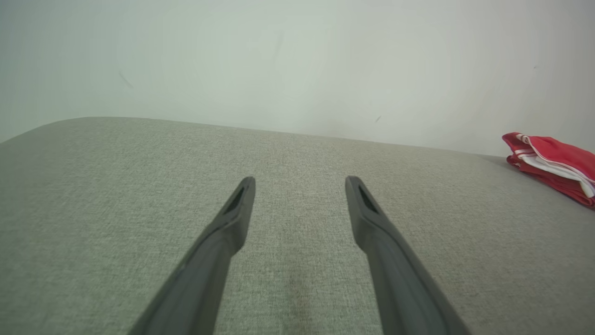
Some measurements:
- So how far away from us is pixel (x=213, y=84) in this picture? Answer in a sentence.
- The z-distance from the camera to pixel (x=213, y=84) is 46.8 centimeters.
- Let me know whether pixel (x=317, y=242) is farther from the camera than 7 centimeters.
- Yep
- Please report the distance between the lens and pixel (x=107, y=120). Answer in a sentence.
- The photo places pixel (x=107, y=120) at a depth of 32.5 centimeters.
- Depth estimate for pixel (x=416, y=15), please. Answer in a sentence.
- From the viewpoint of this photo, pixel (x=416, y=15) is 44.3 centimeters away.
- How far does the camera sit from pixel (x=401, y=217)? Answer in a sentence.
- From where the picture was taken, pixel (x=401, y=217) is about 21.1 centimeters away.
- Is pixel (x=112, y=129) less than 70 centimeters away from where the picture was taken?
- Yep
- Give an estimate of the distance between pixel (x=416, y=15) and pixel (x=112, y=129). Answer in a sentence.
- As the crow flies, pixel (x=416, y=15) to pixel (x=112, y=129) is 56.7 centimeters.
- dist pixel (x=76, y=45) to pixel (x=401, y=217)? Answer in a sentence.
- The estimated distance from pixel (x=401, y=217) to pixel (x=76, y=45) is 61.3 centimeters.
